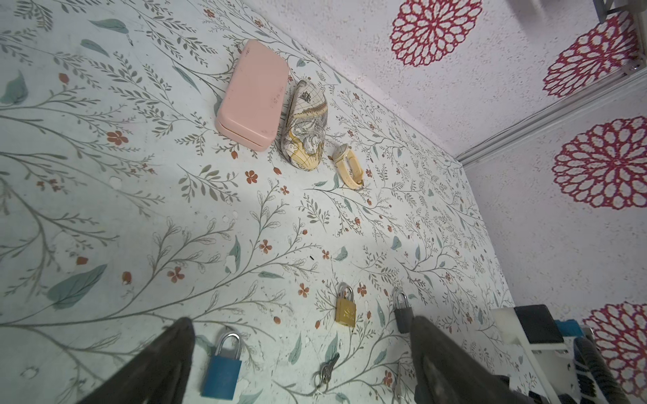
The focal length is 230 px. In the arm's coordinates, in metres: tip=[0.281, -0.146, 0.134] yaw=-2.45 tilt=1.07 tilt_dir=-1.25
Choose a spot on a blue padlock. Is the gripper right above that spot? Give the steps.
Blue padlock: pixel (222, 367)
Going straight down, the gripper lands at: (215, 331)
Offset right in the picture: about 0.006 m
Offset up in the picture: about -0.024 m
Picture right, in the arm's axes = (cos(yaw), sin(yaw)) = (cos(-2.45), sin(-2.45)) = (-0.770, -0.638)
Picture up, in the arm's axes = (-sin(yaw), cos(yaw)) = (0.638, -0.770)
Move = offset right * picture right + offset up * picture up = 0.006 * (-0.770, -0.638) + (-0.024) * (0.638, -0.770) = (-0.020, 0.015) m
Goal = tip + move = (0.281, -0.146) + (-0.020, 0.015) = (0.261, -0.131) m
Distance to move = sqrt((-0.020)^2 + 0.015^2) = 0.025 m
Lined up (within 0.02 m)? 0.025 >= 0.02, so no
